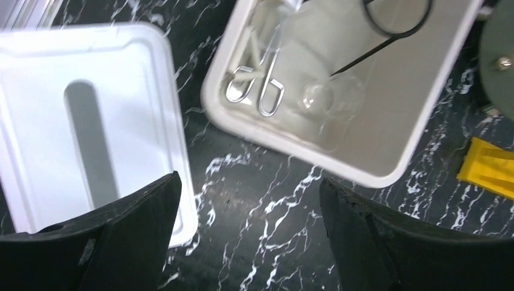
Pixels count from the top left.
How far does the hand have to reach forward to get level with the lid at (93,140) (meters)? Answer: around 0.127 meters
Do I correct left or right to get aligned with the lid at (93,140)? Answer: left
